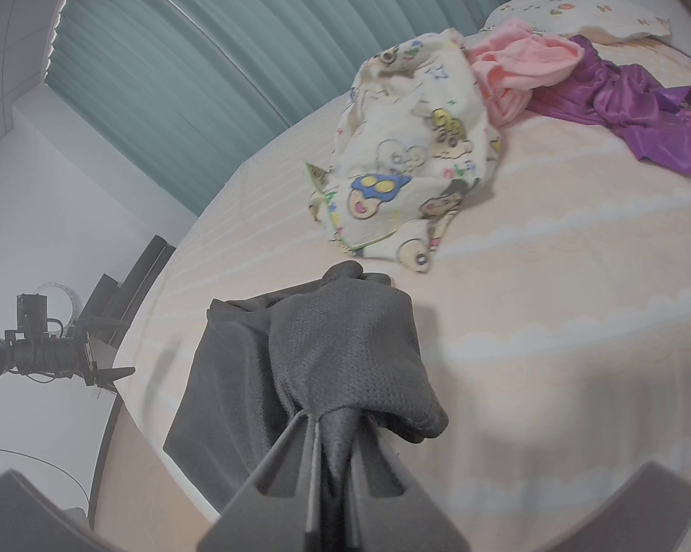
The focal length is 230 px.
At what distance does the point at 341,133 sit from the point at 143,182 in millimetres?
2713

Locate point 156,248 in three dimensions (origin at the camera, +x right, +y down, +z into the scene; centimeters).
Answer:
(-191.8, -30.9, 190.5)

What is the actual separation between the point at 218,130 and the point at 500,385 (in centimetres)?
211.8

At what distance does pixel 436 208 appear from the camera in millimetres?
174

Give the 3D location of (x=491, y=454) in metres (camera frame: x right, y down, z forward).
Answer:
(0.072, 0.083, 0.082)

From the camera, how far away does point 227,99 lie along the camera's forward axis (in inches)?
50.55

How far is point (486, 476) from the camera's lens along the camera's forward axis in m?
0.076

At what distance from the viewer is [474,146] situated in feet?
0.539

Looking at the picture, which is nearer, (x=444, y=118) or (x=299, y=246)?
(x=444, y=118)

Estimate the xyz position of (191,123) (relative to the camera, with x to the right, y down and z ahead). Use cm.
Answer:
(-119.5, -124.9, 141.7)

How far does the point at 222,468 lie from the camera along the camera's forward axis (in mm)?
126

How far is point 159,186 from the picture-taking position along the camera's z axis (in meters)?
1.943

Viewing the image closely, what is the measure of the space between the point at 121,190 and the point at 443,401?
2.848m

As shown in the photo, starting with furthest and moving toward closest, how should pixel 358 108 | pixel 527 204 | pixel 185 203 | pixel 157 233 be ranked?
pixel 185 203
pixel 157 233
pixel 358 108
pixel 527 204

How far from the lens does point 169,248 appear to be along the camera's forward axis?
6.606 ft

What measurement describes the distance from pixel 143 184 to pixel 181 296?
2364 millimetres

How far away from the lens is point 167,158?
65.96 inches

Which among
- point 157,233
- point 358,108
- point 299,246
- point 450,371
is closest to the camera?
point 450,371

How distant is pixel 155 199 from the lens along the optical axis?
1896 mm

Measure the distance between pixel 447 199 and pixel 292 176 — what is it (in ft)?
1.351

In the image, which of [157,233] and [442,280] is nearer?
[442,280]

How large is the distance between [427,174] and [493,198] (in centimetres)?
5.9

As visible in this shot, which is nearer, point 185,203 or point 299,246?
point 299,246
